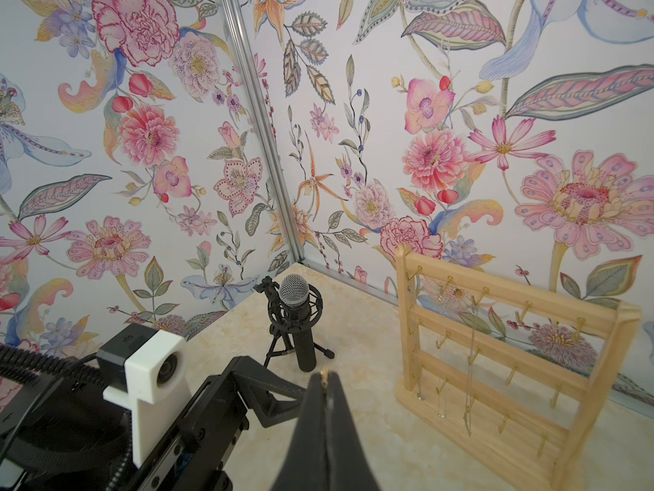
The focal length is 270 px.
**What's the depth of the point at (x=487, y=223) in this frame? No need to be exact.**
Looks like 48 centimetres.

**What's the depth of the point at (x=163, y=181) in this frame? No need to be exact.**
Looks like 66 centimetres.

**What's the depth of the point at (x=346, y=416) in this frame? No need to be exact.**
Looks like 8 centimetres.

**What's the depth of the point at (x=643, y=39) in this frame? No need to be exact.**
Looks like 29 centimetres.

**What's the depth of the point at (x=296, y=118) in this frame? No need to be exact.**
Looks like 71 centimetres.

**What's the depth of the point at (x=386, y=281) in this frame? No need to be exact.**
Looks like 74 centimetres.

